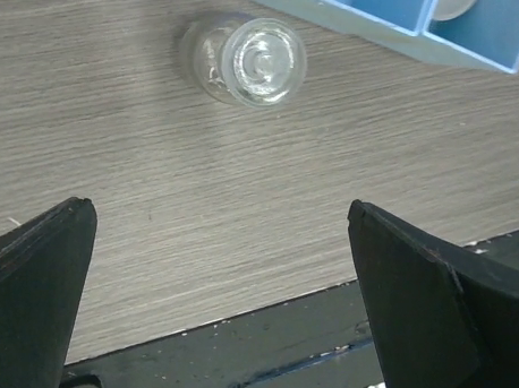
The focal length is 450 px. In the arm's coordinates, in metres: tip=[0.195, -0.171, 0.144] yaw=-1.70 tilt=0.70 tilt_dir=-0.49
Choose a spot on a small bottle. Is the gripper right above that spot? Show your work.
Small bottle: at (246, 60)
Where the gripper would land: (160, 139)
Gap right in the image ≈ 0.024 m
Gap up in the image ≈ 0.049 m
Image right, in the arm's axes = (cos(yaw), sin(yaw)) = (cos(-1.70), sin(-1.70)) = (-0.129, -0.992)
Image up, in the arm's axes = (-sin(yaw), cos(yaw)) = (0.992, -0.129)
Move = gap right * image right + gap up * image up = 0.024 * (-0.129, -0.992) + 0.049 * (0.992, -0.129) = (0.046, -0.030) m
Goal = tip + move = (0.195, -0.171) + (0.046, -0.030) = (0.241, -0.201) m
Length of the move = sqrt(0.046^2 + (-0.030)^2) = 0.055 m
Lined up (within 0.02 m)? 0.055 >= 0.02, so no
